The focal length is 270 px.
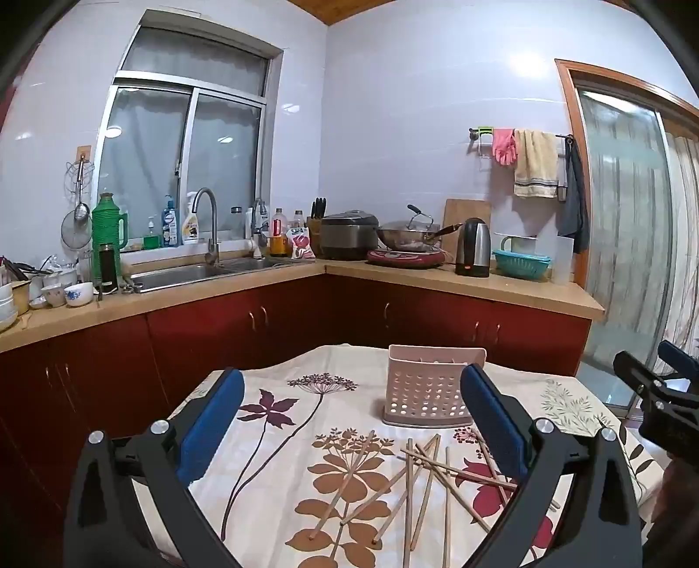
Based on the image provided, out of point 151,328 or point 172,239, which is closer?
point 151,328

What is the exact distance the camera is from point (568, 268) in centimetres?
86.7

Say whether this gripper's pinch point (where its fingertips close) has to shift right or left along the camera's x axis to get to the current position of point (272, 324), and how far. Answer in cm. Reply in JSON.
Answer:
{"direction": "left", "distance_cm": 27.8}

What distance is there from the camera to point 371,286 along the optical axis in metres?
1.121

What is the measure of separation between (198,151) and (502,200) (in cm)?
185.2

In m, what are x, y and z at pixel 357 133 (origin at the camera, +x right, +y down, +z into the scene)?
(0.048, -1.175, 1.707)

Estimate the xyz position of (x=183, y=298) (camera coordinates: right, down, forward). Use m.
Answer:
(-0.473, 0.012, 0.650)

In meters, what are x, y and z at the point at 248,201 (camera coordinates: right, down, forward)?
(-0.697, -0.631, 1.657)

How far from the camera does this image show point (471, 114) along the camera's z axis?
3.826 feet

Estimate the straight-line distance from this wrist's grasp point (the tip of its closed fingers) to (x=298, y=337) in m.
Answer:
0.917

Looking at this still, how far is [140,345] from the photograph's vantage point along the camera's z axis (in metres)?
0.555

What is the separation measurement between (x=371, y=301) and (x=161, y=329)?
815 millimetres

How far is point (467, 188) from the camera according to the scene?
1.298 m

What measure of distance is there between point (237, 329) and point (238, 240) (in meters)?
0.797

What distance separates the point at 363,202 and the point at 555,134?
132.4cm

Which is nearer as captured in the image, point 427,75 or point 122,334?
point 122,334

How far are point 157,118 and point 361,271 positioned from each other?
164.2cm

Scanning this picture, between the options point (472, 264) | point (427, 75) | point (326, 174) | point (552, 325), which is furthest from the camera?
point (326, 174)

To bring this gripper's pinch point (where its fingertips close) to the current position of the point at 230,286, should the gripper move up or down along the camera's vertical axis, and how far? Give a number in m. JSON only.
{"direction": "up", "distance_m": 0.059}

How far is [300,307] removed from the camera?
102.8 centimetres

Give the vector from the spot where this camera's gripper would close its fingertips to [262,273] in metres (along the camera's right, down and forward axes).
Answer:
(-0.301, -0.104, 0.745)

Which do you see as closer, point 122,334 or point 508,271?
point 122,334

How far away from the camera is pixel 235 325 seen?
80.7cm

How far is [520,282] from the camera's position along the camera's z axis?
89.9 cm

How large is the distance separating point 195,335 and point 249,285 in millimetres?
244

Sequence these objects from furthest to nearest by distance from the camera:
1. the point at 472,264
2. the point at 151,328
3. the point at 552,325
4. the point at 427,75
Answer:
the point at 427,75
the point at 472,264
the point at 552,325
the point at 151,328

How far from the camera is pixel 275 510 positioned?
23.3cm
